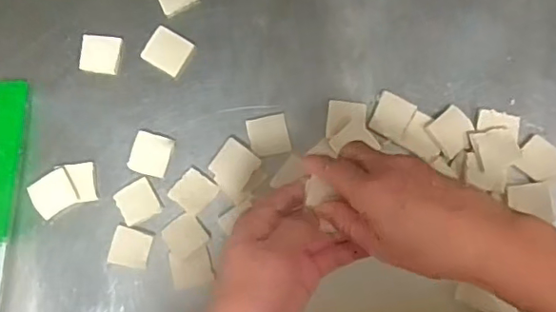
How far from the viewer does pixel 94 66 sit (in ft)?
1.964

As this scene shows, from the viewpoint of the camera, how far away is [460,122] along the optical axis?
0.584 meters

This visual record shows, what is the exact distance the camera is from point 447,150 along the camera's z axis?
22.78 inches

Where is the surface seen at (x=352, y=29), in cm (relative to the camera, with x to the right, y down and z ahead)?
(8.1, -13.8, 60.9)

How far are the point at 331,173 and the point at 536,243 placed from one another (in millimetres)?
151

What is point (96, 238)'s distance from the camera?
0.590 meters

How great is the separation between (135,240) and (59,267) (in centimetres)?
9.5

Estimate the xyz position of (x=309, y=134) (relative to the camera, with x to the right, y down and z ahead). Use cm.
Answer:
(3.3, -2.3, 58.6)

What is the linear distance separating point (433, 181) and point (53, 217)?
16.18 inches

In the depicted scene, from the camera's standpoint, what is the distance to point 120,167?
593 millimetres

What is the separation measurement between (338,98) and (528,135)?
20.2 centimetres

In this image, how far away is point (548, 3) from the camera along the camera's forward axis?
604 mm

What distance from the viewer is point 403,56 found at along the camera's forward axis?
0.604m

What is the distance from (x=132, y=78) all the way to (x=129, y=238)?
179mm

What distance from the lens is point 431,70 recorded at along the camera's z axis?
602 millimetres

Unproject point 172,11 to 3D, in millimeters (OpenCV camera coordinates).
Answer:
(-119, -163, 612)

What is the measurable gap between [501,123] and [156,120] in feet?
1.197

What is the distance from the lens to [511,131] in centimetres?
57.5
